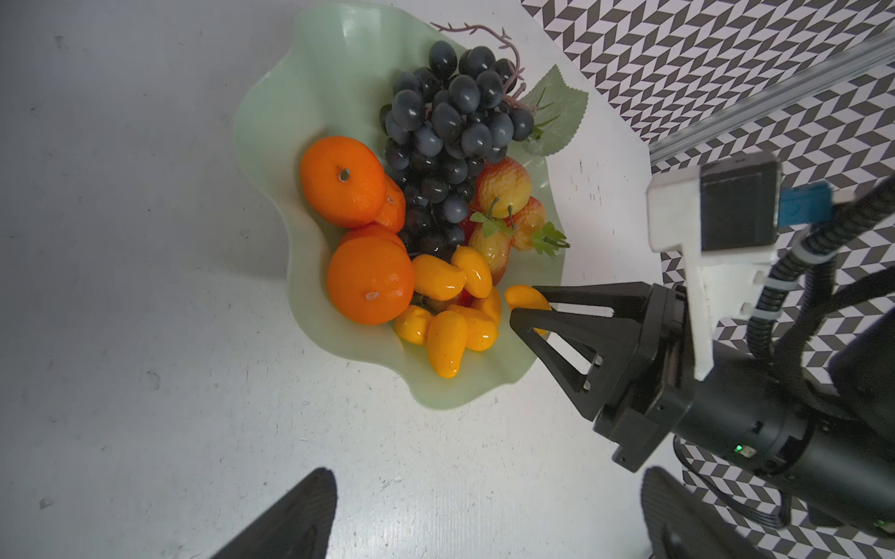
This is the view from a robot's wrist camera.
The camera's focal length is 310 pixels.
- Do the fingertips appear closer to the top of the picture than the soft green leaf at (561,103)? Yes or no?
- No.
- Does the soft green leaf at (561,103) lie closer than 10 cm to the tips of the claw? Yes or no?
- No.
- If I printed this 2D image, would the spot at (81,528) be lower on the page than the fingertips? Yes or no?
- Yes.
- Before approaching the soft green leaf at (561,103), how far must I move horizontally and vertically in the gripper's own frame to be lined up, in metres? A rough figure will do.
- 0.06 m right / 0.10 m up.
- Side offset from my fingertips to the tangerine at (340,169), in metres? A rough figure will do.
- 0.06 m left.
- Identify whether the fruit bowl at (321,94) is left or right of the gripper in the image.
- Left.
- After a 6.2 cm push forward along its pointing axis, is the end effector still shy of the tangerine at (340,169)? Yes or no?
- Yes.
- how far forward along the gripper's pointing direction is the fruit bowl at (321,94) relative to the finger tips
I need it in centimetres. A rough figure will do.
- 13 cm.
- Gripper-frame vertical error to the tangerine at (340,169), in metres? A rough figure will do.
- 0.07 m up.
